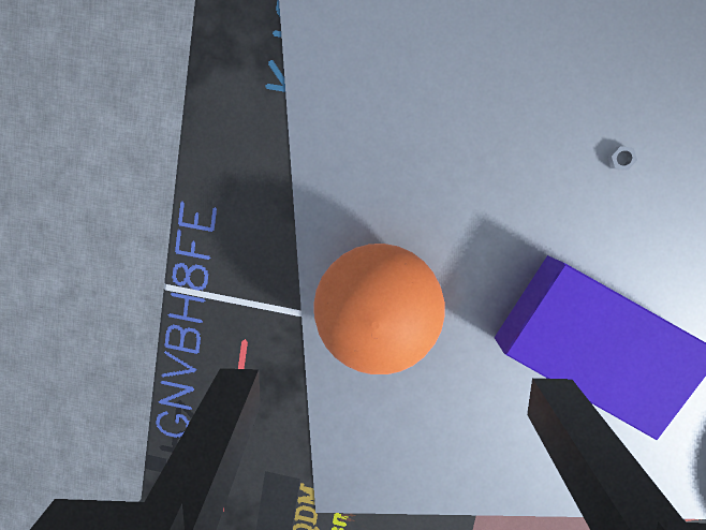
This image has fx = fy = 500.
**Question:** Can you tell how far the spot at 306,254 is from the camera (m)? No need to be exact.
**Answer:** approximately 0.25 metres

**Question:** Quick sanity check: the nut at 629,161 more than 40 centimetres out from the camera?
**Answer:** no

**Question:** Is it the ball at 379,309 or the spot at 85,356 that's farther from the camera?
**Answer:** the spot at 85,356

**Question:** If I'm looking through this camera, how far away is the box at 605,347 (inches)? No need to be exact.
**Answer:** approximately 8 inches

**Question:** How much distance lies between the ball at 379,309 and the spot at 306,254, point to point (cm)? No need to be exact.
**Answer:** approximately 7 centimetres

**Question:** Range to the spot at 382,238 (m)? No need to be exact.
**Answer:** approximately 0.24 metres

